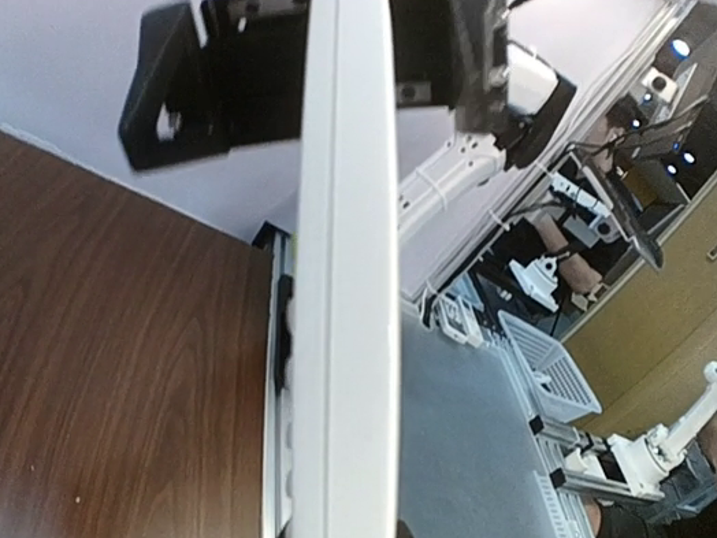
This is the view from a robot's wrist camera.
Which object has the greater depth, the spot at pixel (149, 352) or the remote at (349, 300)?
(1) the remote at (349, 300)
(2) the spot at pixel (149, 352)
-> (2)
Compute the depth difference, the spot at pixel (251, 509) minus the spot at pixel (78, 444).
(1) 3 inches
(2) 2 inches
(3) 1 inch
-> (2)
How far does the camera sit from the spot at pixel (6, 22)?
(1) 7 inches
(2) 11 inches
(3) 18 inches
-> (3)
depth of the spot at pixel (688, 71)
(1) 39 inches
(2) 126 inches
(3) 22 inches
(4) 70 inches
-> (3)
